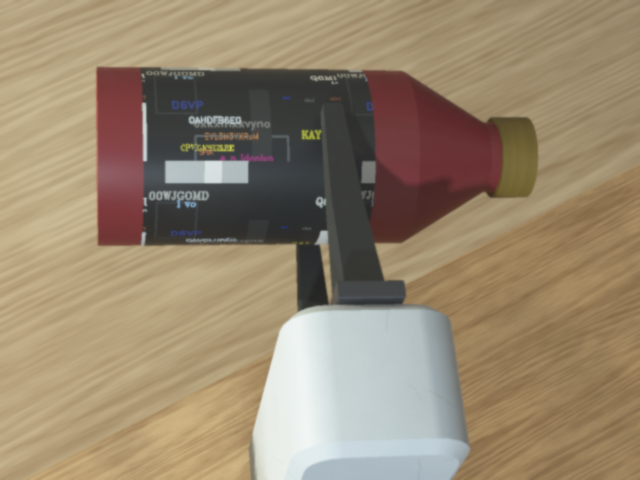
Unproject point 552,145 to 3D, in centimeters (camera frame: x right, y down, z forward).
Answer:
(30.8, -12.5, 183.1)

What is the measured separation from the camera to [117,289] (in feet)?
5.655

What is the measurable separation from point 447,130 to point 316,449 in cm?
14.8

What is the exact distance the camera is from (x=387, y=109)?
47.8 cm

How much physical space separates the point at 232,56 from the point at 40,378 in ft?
1.726

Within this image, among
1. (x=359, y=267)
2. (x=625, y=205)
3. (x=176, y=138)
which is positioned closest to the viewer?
(x=359, y=267)

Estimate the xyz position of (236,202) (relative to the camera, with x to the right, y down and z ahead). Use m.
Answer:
(-0.028, -0.013, 0.470)

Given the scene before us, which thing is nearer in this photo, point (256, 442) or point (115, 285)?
point (256, 442)

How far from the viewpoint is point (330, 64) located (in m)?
1.893

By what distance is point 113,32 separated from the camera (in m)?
1.917

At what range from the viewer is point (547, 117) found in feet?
6.078

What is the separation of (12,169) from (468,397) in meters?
1.117

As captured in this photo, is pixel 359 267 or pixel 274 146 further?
pixel 274 146

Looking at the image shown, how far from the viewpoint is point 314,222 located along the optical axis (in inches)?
18.93

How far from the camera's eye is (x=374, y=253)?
0.427 meters

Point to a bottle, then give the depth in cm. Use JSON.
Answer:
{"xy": [270, 154], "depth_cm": 46.7}

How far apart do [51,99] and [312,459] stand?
1540 mm

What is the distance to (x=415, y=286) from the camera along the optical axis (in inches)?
33.76
